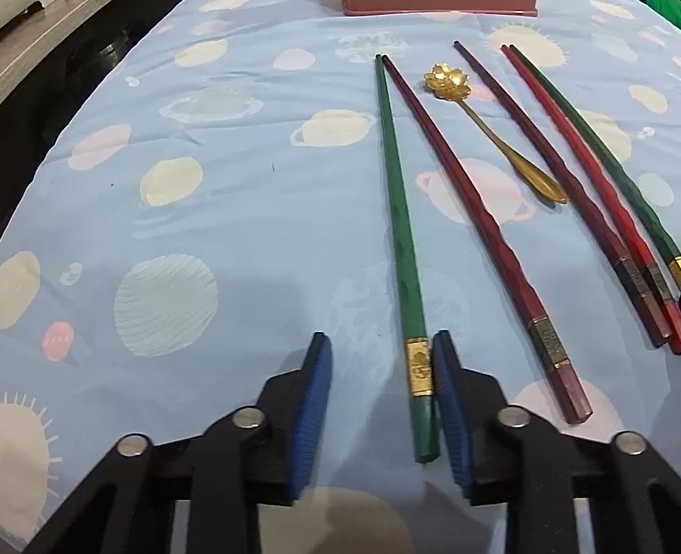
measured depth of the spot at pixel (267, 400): 9.1 cm.
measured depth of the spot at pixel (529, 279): 13.8 cm.
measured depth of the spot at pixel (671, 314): 11.6 cm.
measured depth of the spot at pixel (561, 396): 11.2 cm.
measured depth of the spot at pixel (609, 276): 13.4 cm.
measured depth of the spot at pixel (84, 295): 15.2 cm.
